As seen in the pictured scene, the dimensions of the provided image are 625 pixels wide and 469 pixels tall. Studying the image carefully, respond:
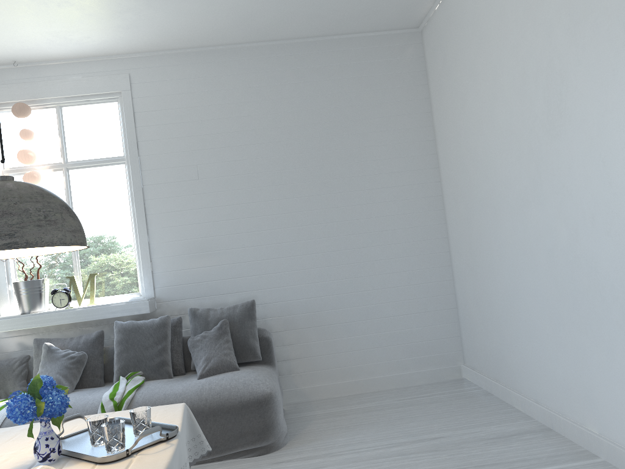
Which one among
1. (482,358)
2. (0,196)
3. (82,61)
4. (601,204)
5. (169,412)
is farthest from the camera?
(82,61)

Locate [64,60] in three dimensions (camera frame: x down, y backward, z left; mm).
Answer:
(-1827, -5389, 2470)

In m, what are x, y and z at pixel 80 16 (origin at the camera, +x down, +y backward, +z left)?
(-1.92, -4.57, 1.96)

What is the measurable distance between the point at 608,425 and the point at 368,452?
1553 millimetres

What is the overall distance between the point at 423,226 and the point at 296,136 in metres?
1.62

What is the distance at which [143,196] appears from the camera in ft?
17.8

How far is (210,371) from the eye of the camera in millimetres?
4518

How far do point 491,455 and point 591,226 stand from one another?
1594 millimetres

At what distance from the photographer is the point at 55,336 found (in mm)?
5312

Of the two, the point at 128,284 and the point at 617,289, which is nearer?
the point at 617,289

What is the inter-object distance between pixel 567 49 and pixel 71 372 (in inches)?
175

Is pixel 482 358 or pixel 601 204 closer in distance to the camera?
pixel 601 204

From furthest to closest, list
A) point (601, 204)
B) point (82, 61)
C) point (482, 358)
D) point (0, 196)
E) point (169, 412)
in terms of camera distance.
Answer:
1. point (82, 61)
2. point (482, 358)
3. point (601, 204)
4. point (169, 412)
5. point (0, 196)

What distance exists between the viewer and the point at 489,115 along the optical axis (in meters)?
4.31

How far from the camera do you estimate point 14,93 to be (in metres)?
5.35

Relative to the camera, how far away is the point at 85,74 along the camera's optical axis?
5424mm

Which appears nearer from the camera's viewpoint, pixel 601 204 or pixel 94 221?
pixel 601 204

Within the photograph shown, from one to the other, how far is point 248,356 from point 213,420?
3.02 feet

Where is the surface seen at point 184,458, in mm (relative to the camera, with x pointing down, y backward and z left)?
(944, -2387, 567)

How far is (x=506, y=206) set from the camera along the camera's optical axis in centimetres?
421

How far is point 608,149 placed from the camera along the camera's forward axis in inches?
115

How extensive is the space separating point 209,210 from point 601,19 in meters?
3.77

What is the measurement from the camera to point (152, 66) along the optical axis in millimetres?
5480
